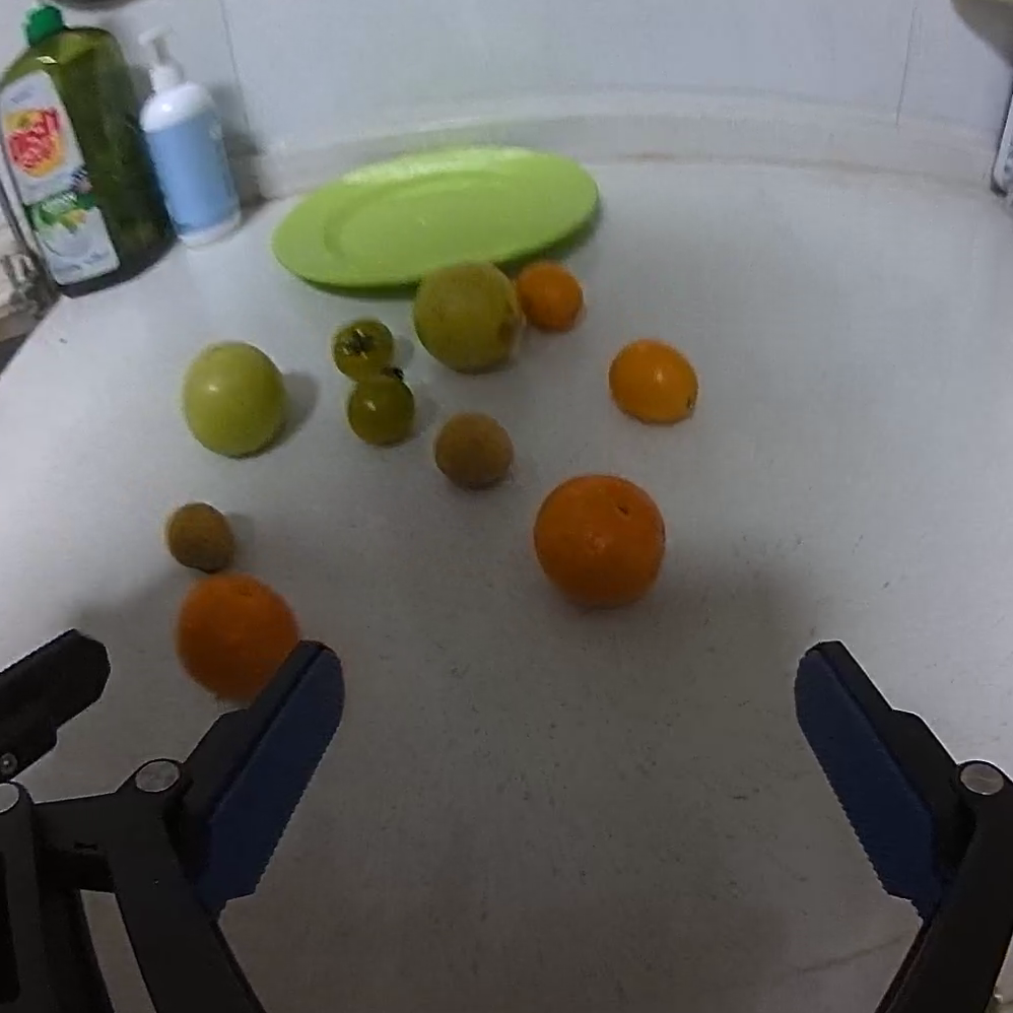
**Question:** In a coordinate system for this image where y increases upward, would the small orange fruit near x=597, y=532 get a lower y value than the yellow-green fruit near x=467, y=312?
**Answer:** yes

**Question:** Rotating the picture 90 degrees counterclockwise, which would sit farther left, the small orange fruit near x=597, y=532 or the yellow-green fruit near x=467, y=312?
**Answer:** the yellow-green fruit

